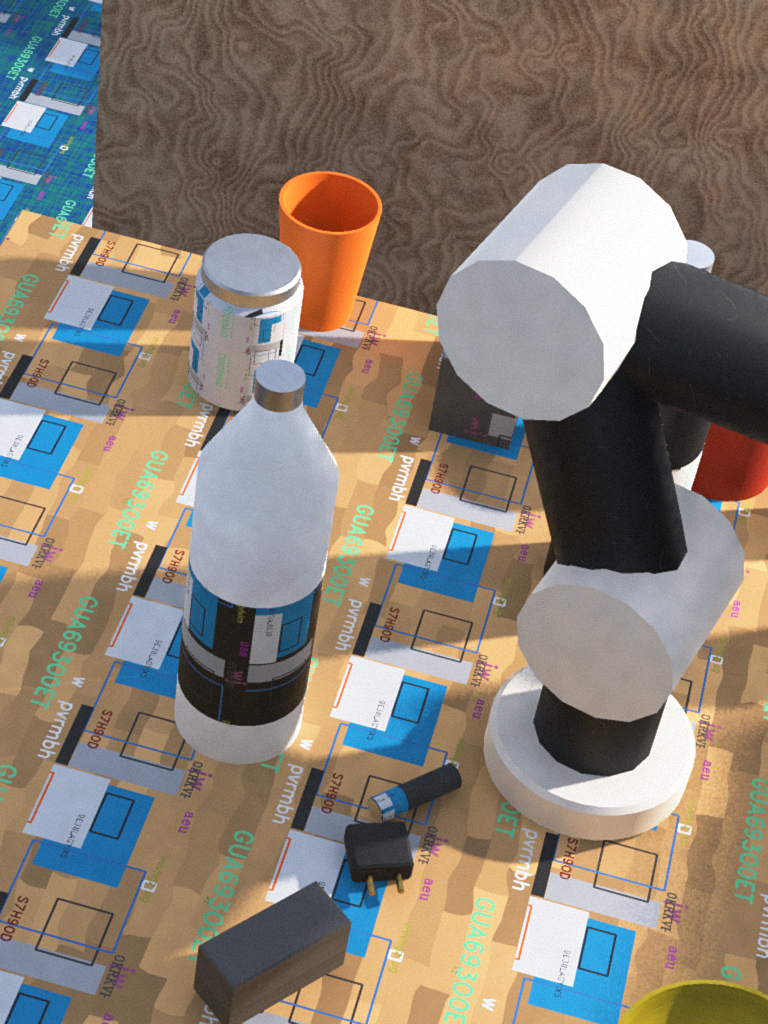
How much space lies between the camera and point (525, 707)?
1.560 m

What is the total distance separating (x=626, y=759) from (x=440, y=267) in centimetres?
76.9

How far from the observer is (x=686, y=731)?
61.54 inches

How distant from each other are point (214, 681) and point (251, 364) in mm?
347

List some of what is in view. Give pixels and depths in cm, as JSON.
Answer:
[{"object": "plug", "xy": [379, 853], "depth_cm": 147.6}, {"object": "jar", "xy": [242, 315], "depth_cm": 171.7}]

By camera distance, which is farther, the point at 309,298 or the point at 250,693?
the point at 309,298

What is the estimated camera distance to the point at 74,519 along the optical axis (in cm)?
168.3

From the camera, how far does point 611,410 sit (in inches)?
52.91

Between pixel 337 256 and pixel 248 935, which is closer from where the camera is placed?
pixel 248 935

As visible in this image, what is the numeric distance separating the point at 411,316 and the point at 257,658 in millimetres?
520

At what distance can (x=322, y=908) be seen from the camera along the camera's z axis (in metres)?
1.403

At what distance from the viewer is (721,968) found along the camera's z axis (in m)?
1.468

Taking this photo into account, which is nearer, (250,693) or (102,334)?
(250,693)

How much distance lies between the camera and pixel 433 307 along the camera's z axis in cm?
220.1

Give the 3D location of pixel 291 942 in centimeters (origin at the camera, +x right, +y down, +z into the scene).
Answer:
(-5.6, 26.2, 138.2)

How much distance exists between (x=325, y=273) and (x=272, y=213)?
36.9 cm

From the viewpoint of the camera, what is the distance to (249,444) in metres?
1.367

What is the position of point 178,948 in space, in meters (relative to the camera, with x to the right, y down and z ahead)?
(-0.129, 0.274, 1.426)
